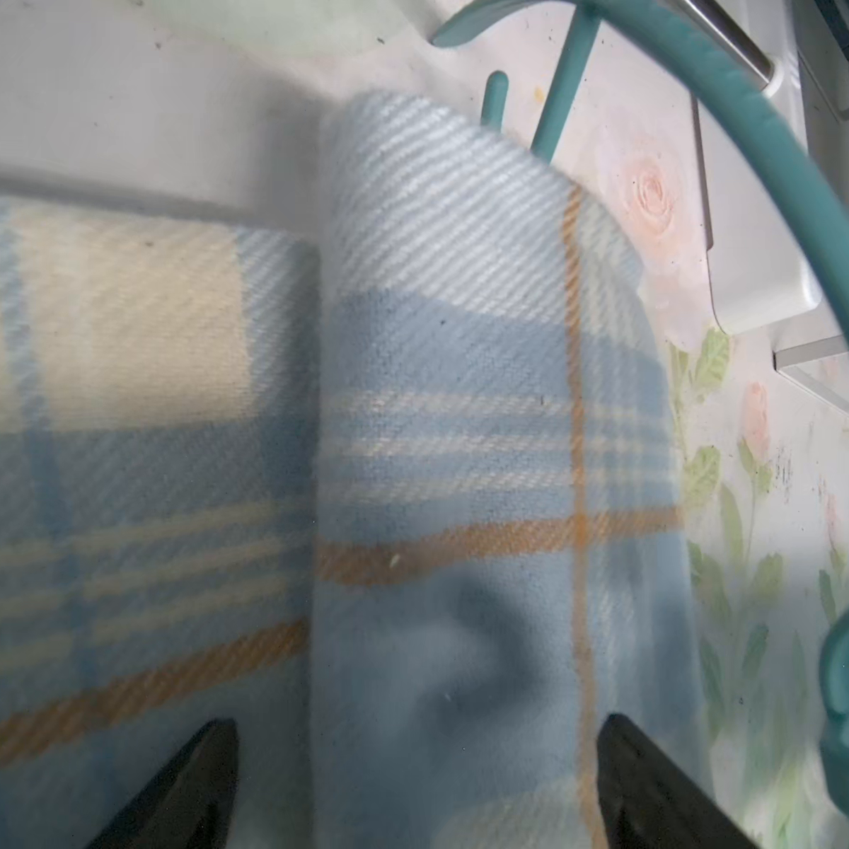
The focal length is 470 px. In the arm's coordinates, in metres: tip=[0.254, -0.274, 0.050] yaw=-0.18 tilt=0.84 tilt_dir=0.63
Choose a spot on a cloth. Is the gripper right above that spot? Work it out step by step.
Cloth: pixel (155, 482)
Spot straight below the gripper: (365, 691)
Error right in the image ≈ -0.046 m
Error up in the image ≈ 0.046 m
Image right, in the arm's axes = (cos(yaw), sin(yaw)) = (cos(-0.18), sin(-0.18)) = (0.984, -0.179)
Image up, in the arm's axes = (-sin(yaw), cos(yaw)) = (0.179, 0.984)
Move = error right × image right + error up × image up = -0.046 × (0.984, -0.179) + 0.046 × (0.179, 0.984) = (-0.037, 0.053) m
Target = tip + move = (0.254, -0.274) + (-0.037, 0.053) = (0.217, -0.221) m
Length of the move = √((-0.037)² + 0.053²) = 0.065 m
Lined up (within 0.02 m)? 0.065 ≥ 0.02, so no
